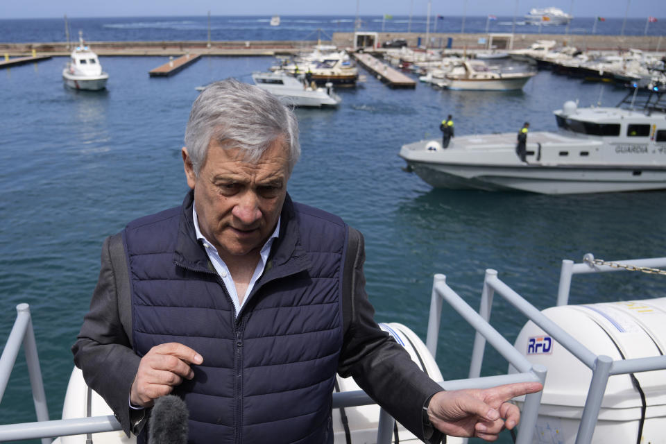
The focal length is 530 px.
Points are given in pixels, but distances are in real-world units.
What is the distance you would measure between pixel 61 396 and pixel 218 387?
8.02 metres

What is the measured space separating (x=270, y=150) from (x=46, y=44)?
8052 centimetres

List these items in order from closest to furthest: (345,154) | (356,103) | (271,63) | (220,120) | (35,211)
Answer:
(220,120), (35,211), (345,154), (356,103), (271,63)

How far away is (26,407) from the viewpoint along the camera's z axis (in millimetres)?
8148

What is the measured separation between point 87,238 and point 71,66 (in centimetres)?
3138

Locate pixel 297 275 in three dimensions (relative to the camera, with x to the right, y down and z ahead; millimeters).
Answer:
(-132, 195, 1938)

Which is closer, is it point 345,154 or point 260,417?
point 260,417

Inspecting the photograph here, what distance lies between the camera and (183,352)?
1719mm

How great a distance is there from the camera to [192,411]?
6.10 feet

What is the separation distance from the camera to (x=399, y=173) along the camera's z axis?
2122cm

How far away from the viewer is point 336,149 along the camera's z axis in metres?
25.2

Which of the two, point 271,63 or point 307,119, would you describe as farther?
point 271,63

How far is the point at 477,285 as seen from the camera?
1209 cm

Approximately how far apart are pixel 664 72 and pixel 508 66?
51.6 meters

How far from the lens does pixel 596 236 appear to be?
1535 centimetres

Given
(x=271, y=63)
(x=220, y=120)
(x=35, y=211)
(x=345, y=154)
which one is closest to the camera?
(x=220, y=120)

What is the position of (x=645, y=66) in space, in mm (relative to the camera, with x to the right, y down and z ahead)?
(30804, -15351, 51906)

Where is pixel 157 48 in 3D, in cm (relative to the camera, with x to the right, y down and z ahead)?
(-2509, -2479, 7512)

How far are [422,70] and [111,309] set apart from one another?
57311 mm

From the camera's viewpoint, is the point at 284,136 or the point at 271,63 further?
the point at 271,63

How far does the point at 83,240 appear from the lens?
46.2ft

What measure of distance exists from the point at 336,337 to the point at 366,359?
0.65 feet

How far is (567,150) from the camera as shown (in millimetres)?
17734
